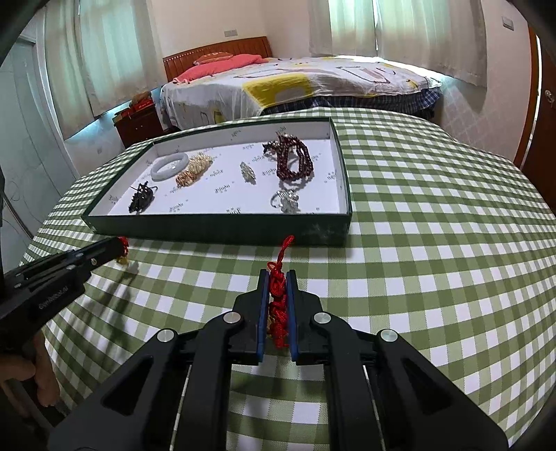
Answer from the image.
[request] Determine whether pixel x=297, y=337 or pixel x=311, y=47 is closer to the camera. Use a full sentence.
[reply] Of pixel x=297, y=337 and pixel x=311, y=47, the shallower in depth is pixel x=297, y=337.
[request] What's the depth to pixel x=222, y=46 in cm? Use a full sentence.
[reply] The depth of pixel x=222, y=46 is 184.5 centimeters.
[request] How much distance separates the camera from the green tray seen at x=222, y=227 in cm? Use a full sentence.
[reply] The green tray seen at x=222, y=227 lies at roughly 16.8 centimeters from the camera.
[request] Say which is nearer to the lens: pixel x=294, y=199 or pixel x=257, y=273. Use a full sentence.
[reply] Comparing pixel x=294, y=199 and pixel x=257, y=273, the smaller distance from the camera belongs to pixel x=257, y=273.
